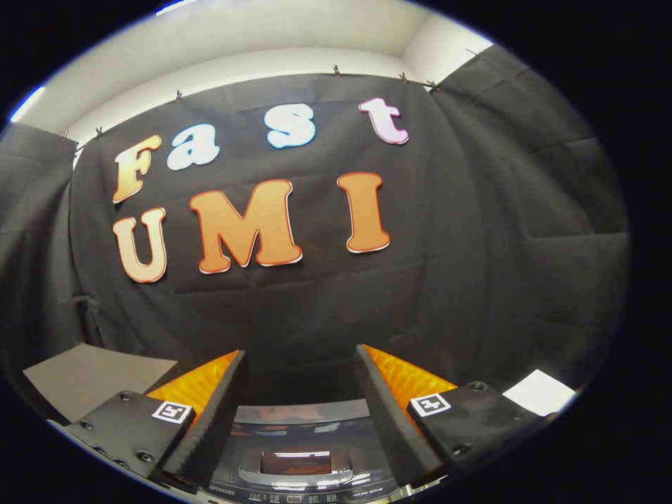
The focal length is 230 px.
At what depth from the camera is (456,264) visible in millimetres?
876

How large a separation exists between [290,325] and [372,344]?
1.106ft

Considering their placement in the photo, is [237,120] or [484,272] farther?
[484,272]

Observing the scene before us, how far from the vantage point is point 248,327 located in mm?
763

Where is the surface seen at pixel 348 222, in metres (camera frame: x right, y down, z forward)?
(0.048, -0.118, 0.807)

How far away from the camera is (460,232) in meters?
0.877

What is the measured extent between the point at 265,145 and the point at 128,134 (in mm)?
861

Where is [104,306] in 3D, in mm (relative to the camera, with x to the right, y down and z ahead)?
(-1090, 296, 639)

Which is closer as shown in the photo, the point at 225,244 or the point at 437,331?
the point at 225,244

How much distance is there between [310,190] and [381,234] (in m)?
0.311

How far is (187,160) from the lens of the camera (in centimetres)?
73.8

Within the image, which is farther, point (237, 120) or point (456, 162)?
point (456, 162)

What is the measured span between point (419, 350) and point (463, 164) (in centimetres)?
97.6

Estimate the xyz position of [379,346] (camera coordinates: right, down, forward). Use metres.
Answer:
(0.189, 0.430, 0.841)

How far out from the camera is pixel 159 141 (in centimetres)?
71.7

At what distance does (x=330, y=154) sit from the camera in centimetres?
80.4

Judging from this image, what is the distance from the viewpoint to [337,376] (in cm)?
81.7

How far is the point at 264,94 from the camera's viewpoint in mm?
794

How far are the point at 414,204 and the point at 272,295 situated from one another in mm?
663

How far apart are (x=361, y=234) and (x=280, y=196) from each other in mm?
325

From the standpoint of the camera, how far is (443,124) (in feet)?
2.926
